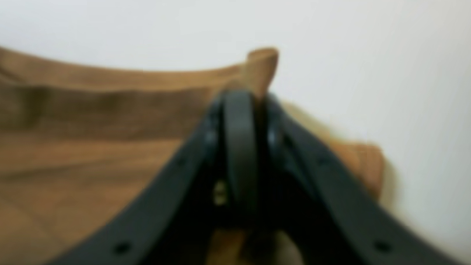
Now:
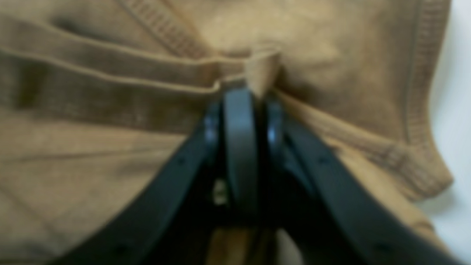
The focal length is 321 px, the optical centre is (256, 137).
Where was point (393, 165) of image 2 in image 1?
hidden
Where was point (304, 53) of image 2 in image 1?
hidden
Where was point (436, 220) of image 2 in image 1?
out of view
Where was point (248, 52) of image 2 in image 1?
hidden
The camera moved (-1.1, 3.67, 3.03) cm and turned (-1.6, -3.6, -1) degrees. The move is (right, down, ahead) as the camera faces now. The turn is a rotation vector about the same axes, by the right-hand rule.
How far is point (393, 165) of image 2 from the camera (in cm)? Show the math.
Same point in image 1: hidden, so can't triangulate
Depth by eye ≈ 11.7 cm
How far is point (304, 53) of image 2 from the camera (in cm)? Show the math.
Same point in image 1: hidden, so can't triangulate
Depth by eye ≈ 11.0 cm
